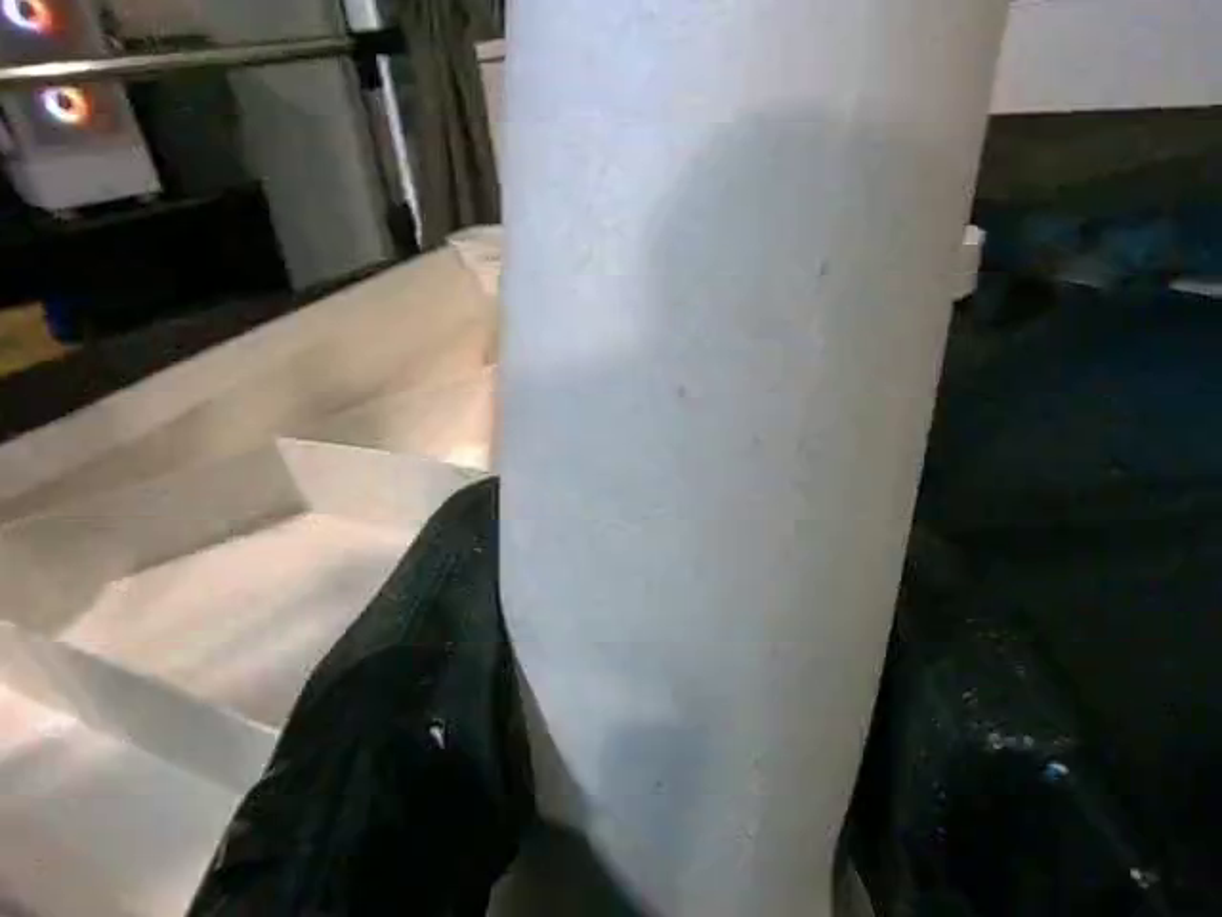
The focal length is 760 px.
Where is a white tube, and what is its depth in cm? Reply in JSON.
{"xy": [739, 176], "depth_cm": 5.6}
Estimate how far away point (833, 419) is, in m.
0.062
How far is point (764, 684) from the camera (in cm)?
6.7
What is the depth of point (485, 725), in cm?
6.8
